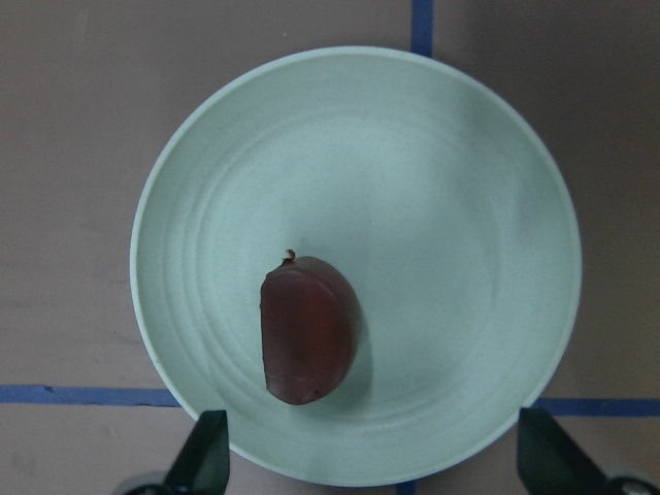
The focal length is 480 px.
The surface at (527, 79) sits 219 millimeters from the camera.
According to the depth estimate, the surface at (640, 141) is 222 millimeters from the camera.
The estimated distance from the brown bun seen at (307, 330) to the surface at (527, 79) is 151 millimeters.
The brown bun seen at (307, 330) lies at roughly 197 millimeters from the camera.
